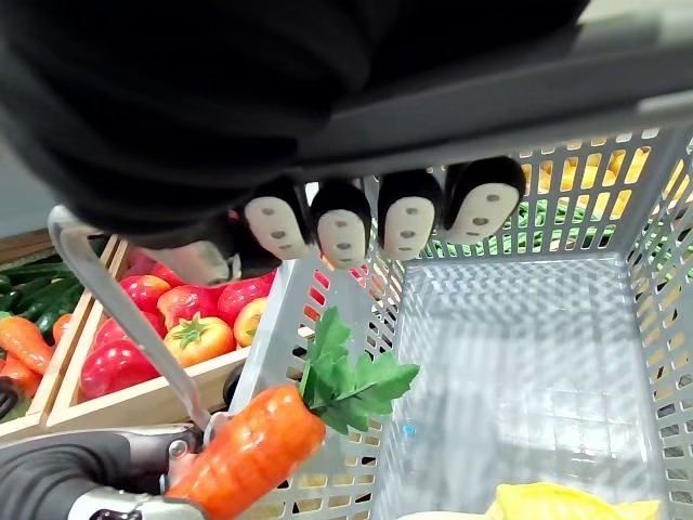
Which lies at the greater depth: pixel x=271, y=444 or pixel x=430, y=499?
(1) pixel x=430, y=499
(2) pixel x=271, y=444
1
Work out how far pixel x=20, y=364 is from the camera's viewpoint.
(1) 12 cm
(2) 48 cm
(3) 24 cm
(4) 6 cm
2
which is deeper pixel x=128, y=478 or pixel x=263, y=169
(1) pixel x=128, y=478
(2) pixel x=263, y=169
1
Is the camera more than 50 cm away from pixel x=659, y=497?
(1) Yes
(2) No
2
distance from camera to pixel x=630, y=330?
(1) 110 cm
(2) 55 cm
(3) 14 cm
(4) 27 cm
4
